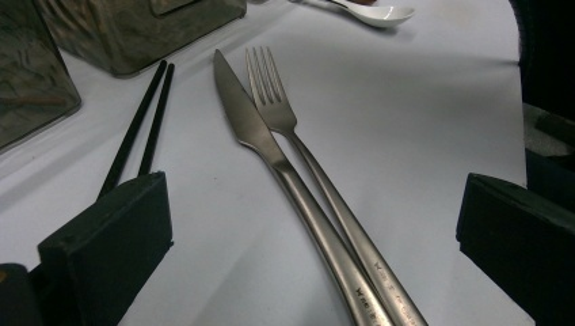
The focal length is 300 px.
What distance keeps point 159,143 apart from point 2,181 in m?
0.073

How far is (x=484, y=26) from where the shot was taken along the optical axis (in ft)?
1.174

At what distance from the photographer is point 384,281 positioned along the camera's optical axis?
132 millimetres

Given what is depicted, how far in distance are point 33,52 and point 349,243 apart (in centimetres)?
18.0

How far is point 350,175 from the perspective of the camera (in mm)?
174

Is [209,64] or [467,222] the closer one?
[467,222]

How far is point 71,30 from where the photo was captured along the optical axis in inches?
7.46

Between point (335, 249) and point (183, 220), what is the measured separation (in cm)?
7.3

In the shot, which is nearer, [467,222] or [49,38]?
[467,222]

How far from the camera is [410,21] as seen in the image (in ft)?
1.106

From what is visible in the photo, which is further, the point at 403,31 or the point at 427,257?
the point at 403,31

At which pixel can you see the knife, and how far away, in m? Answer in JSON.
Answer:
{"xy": [270, 159], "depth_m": 0.168}

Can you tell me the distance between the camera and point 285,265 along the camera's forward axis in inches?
5.29

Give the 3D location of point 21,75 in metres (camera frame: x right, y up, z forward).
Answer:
(-0.130, 0.043, 0.142)

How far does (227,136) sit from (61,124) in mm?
95

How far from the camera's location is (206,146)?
17.4 cm

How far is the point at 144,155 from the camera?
15.9 centimetres

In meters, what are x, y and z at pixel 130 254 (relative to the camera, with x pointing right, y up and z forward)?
(-0.038, -0.022, 0.071)
